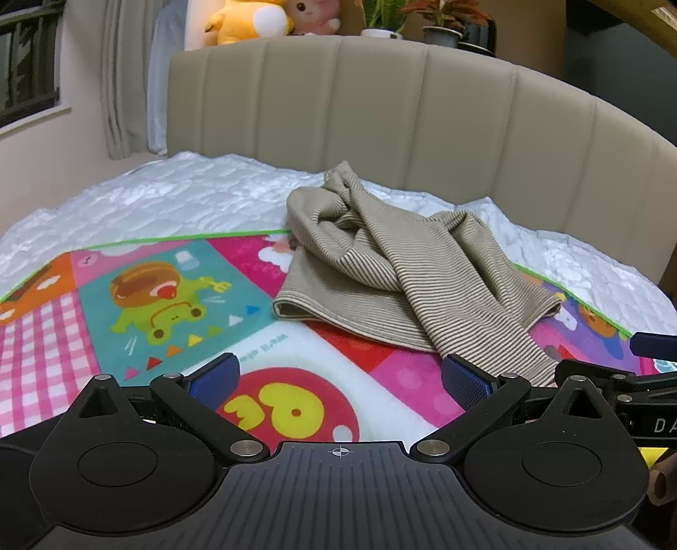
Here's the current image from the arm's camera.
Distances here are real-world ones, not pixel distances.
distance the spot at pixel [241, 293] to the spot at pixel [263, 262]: 0.063 m
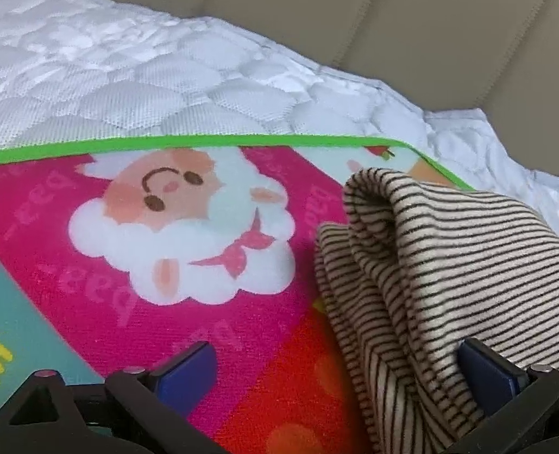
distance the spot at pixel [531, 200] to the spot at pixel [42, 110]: 0.462 m
